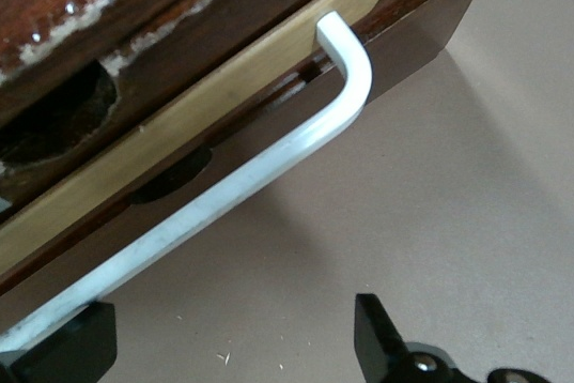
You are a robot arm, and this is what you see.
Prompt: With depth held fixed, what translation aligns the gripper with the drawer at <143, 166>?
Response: Left 2.9 cm and up 6.1 cm

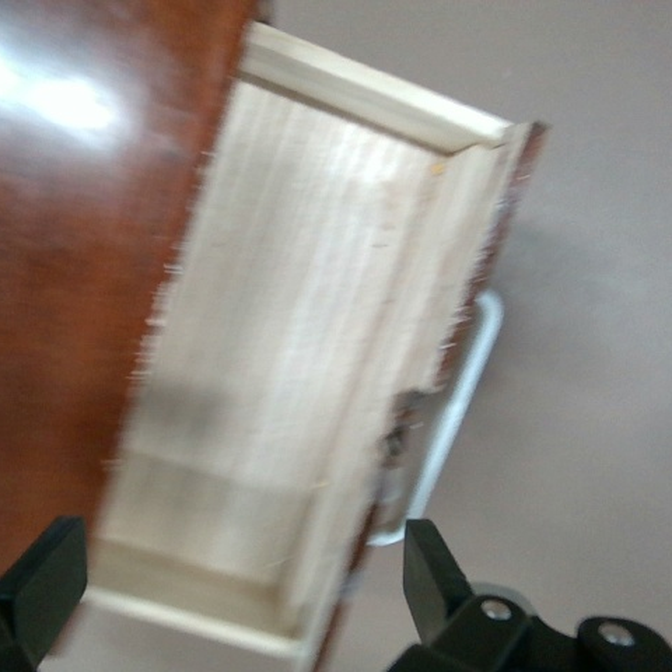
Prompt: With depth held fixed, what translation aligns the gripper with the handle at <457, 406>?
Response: Right 11.5 cm and up 1.0 cm

